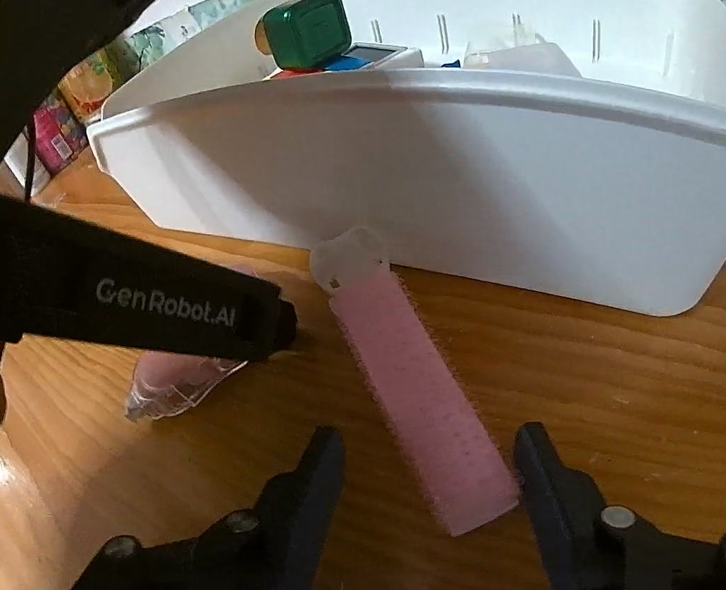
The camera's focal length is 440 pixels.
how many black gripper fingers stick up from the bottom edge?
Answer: There are two black gripper fingers at the bottom edge.
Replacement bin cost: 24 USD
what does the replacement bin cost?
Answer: 24 USD
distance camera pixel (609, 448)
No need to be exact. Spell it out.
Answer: One hundred nine millimetres
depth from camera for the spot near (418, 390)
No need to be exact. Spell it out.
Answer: One hundred seventeen millimetres
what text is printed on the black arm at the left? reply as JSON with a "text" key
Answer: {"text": "GenRobot.AI"}
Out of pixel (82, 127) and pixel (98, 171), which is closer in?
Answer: Pixel (98, 171)
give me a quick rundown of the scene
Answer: A pink strip with a whitish end lies on a wooden surface in front of a white plastic bin holding assorted items. Another pink item in clear plastic sits to the left, partly hidden by a black arm. Colourful packages are in the top left background.
